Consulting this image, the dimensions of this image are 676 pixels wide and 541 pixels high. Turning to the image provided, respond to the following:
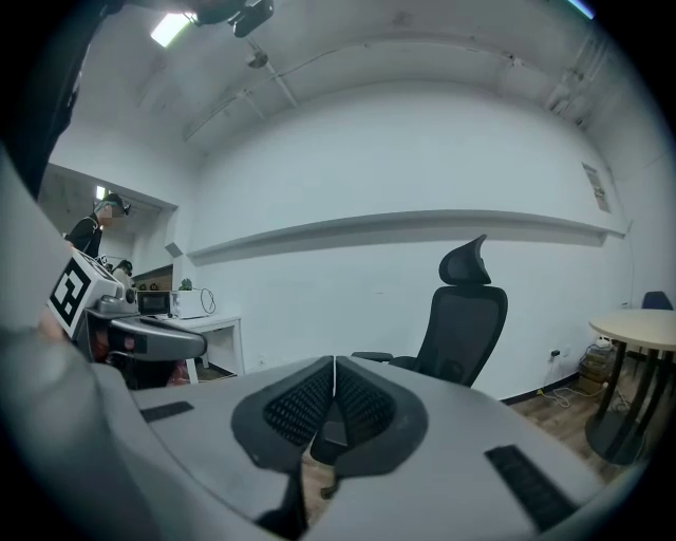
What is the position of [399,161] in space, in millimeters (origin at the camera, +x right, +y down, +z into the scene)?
(415, -748, 917)

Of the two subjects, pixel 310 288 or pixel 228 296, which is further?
pixel 228 296

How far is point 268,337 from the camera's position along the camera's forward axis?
4.015 feet

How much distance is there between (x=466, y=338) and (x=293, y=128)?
6.506ft

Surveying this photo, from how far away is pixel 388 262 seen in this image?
1.027 meters

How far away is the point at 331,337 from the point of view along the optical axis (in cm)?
108.4

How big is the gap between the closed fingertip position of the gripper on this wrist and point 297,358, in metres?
1.251

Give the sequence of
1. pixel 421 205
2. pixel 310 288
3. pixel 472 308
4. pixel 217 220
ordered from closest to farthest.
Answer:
pixel 472 308, pixel 421 205, pixel 310 288, pixel 217 220

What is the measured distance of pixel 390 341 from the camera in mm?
976

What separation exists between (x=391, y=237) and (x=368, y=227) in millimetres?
174

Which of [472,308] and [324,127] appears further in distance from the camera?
[324,127]

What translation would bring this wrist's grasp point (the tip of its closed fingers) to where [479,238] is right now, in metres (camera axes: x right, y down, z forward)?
(0.446, -0.157, 0.292)

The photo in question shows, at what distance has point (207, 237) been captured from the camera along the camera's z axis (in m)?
1.385

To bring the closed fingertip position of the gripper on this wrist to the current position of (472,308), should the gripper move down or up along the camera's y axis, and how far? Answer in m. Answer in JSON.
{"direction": "down", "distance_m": 0.068}

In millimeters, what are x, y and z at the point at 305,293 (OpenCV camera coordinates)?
(-243, 162, 1164)

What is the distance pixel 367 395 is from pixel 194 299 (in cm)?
164.7

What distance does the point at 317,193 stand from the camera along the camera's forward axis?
1053 millimetres

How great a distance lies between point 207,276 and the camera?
151.8cm

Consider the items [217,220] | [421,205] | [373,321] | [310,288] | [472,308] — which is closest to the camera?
[472,308]

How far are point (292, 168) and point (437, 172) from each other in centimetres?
108.5

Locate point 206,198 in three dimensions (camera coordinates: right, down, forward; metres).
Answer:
(-1.574, -0.875, 1.484)

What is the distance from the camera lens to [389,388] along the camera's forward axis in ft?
0.206

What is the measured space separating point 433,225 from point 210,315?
200.4cm

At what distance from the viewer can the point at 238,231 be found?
1238mm

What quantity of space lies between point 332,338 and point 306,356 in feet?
0.867

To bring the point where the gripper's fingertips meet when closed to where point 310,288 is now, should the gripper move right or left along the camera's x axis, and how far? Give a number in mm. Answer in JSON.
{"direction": "left", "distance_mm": 203}

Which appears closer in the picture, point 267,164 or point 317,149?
point 317,149
